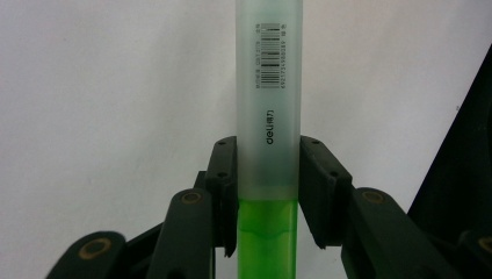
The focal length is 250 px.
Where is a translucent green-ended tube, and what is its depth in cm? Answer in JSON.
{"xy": [268, 23], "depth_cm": 7.7}
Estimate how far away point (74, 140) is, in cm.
12.8
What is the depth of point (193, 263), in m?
0.045
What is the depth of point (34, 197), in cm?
12.5
